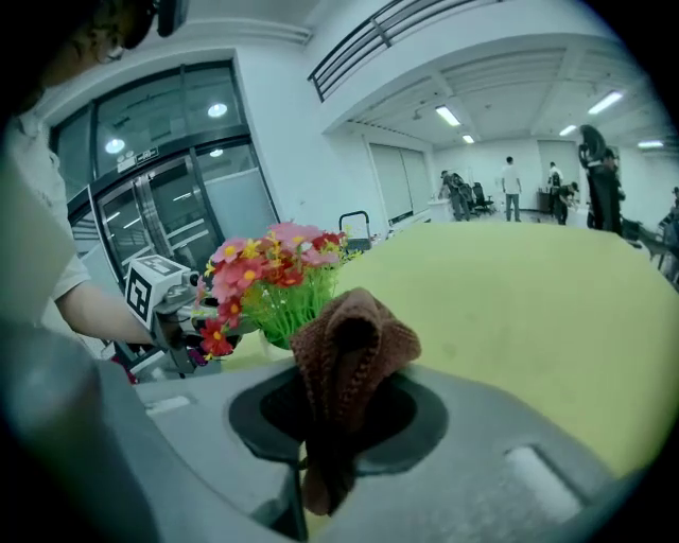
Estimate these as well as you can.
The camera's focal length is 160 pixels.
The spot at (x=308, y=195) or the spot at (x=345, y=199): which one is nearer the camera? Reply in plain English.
Closer: the spot at (x=308, y=195)
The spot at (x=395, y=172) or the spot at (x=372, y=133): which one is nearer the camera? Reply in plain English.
Closer: the spot at (x=372, y=133)
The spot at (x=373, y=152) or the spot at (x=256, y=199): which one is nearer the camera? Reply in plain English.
Closer: the spot at (x=256, y=199)
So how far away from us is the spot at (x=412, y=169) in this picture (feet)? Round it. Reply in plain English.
The camera is 14 ft from the spot at (x=412, y=169).
